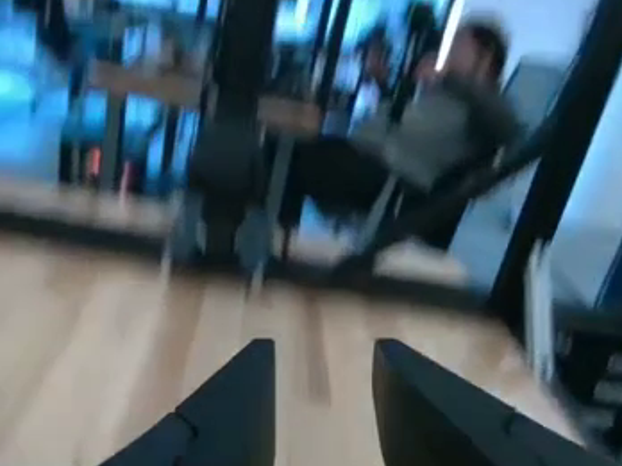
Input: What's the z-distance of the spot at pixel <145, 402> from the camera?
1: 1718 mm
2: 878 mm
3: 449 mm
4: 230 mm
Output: 3: 449 mm
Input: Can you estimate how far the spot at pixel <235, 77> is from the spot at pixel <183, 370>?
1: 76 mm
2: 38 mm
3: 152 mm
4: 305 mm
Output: 4: 305 mm
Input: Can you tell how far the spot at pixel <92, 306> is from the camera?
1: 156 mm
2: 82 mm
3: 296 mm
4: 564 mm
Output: 4: 564 mm
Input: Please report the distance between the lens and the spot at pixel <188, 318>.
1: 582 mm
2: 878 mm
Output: 1: 582 mm
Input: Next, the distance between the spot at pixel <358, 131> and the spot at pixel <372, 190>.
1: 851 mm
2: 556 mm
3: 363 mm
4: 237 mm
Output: 4: 237 mm
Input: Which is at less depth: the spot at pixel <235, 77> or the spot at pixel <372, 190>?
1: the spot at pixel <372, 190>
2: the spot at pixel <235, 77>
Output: 2: the spot at pixel <235, 77>
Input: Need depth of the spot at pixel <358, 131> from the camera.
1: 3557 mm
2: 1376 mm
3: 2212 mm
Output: 3: 2212 mm
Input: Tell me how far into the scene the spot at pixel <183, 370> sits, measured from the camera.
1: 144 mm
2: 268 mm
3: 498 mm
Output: 3: 498 mm
